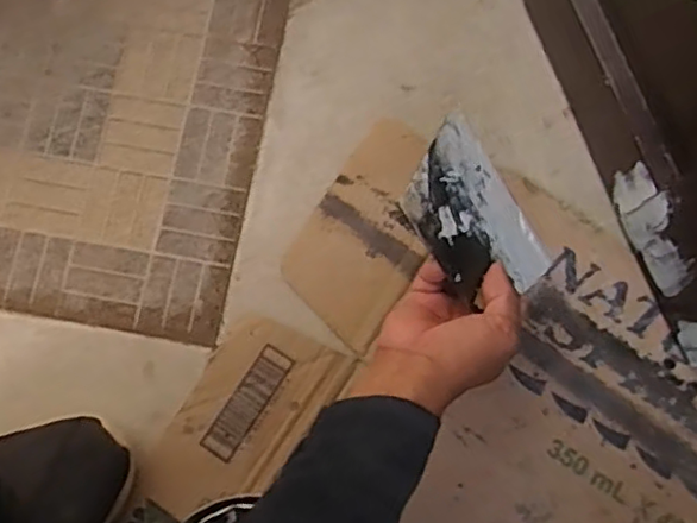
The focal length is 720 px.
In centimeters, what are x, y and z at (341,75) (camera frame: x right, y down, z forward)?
(-0.6, -16.4, 63.8)

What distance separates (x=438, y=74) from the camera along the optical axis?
64.3cm

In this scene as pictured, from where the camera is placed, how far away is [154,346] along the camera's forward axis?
0.595 metres

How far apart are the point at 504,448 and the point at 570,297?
0.135 metres

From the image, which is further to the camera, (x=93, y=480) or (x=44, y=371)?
(x=44, y=371)

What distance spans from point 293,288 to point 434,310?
0.134 meters

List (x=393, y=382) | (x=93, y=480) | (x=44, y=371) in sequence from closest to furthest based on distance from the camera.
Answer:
(x=393, y=382) → (x=93, y=480) → (x=44, y=371)

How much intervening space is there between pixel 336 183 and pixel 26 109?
11.20 inches

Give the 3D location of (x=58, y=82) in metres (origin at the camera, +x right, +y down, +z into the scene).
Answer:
(-0.258, -0.160, 0.646)

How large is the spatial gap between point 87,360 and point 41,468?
0.098m

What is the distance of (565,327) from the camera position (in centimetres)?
59.3

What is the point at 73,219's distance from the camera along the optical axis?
61.9 centimetres

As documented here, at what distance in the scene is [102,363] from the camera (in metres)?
0.594

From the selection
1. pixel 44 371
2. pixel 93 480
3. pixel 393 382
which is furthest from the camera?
pixel 44 371

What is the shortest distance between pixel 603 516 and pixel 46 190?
0.529 metres

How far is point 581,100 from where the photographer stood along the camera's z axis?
0.629 metres

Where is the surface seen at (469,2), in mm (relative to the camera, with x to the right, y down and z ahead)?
(110, -235, 657)

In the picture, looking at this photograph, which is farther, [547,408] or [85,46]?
[85,46]

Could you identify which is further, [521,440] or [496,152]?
[496,152]

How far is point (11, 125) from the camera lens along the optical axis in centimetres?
63.9

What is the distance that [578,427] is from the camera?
1.888 ft

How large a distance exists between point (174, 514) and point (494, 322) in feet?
0.949

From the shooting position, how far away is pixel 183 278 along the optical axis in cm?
60.6
